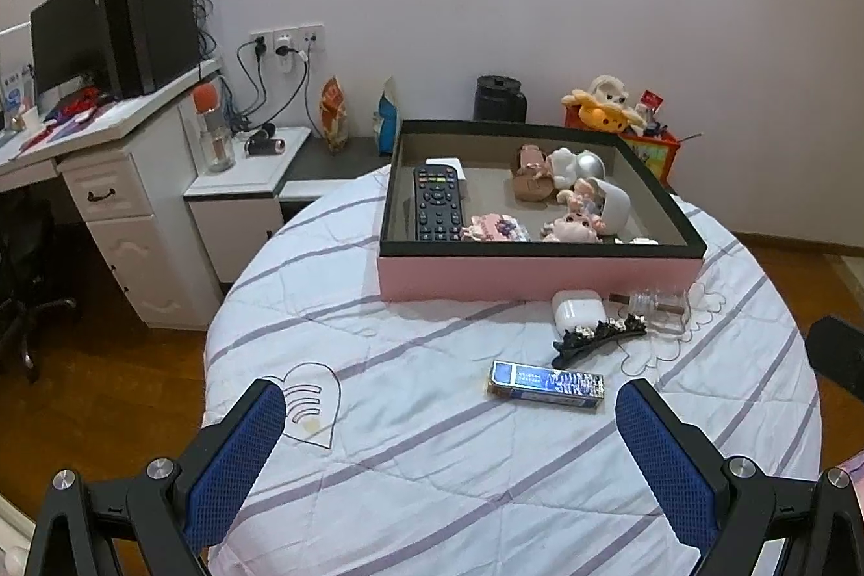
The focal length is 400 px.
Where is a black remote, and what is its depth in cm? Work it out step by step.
Position in the image: (436, 196)
Endpoints: (415, 204), (459, 201)
Size in the image = √((459 − 415)² + (204 − 201)²) = 44 px
Physical size ≈ 4.2 cm
Distance = focal length × physical size ÷ size in the image = 400 × 4.2 ÷ 44 = 38.2 cm
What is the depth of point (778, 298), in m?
0.332
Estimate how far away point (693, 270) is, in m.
0.311
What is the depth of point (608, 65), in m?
1.098
